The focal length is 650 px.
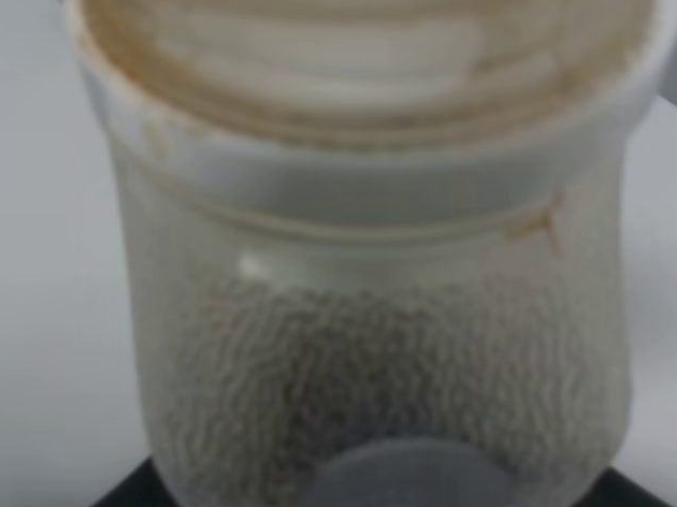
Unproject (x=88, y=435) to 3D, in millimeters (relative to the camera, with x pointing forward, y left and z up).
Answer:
(165, 63, -46)

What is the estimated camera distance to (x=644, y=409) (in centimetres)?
16.6

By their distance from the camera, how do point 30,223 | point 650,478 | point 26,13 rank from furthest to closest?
point 26,13 → point 30,223 → point 650,478

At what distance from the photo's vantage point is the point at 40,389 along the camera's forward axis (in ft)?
0.576

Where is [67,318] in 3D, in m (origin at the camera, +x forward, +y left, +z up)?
(0.192, 0.080, -0.019)

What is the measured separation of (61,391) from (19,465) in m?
0.021

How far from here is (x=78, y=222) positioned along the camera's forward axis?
8.64 inches

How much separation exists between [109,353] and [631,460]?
0.456 feet

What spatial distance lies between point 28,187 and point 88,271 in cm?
5.1

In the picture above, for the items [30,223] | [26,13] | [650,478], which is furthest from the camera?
[26,13]

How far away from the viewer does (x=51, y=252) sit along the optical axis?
8.29 inches

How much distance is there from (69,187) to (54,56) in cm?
8.8

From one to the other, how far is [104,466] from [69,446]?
0.012m

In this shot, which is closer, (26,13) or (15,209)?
(15,209)

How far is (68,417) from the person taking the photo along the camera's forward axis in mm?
169

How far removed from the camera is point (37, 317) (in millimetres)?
193

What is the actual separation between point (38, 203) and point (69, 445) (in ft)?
0.320

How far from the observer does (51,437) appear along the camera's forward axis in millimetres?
165

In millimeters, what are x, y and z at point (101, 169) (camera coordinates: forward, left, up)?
(238, 86, 31)

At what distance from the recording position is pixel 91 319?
191 millimetres

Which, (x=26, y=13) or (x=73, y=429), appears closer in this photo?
(x=73, y=429)

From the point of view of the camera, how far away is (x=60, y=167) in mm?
239
